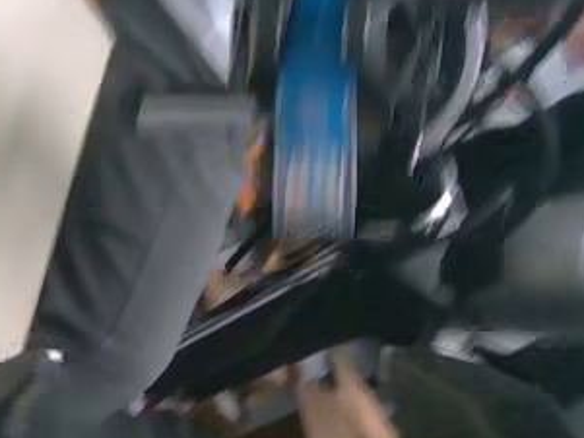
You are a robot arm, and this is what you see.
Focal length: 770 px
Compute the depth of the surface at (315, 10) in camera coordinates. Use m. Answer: It's roughly 0.172 metres from the lens.
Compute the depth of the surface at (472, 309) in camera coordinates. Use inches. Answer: Approximately 14.1 inches.
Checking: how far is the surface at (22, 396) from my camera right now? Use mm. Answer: Around 78 millimetres.
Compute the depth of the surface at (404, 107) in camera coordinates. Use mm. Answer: 183 millimetres.
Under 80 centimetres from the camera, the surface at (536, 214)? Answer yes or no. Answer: yes
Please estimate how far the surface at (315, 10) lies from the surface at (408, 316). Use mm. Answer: Straight line: 222 millimetres.
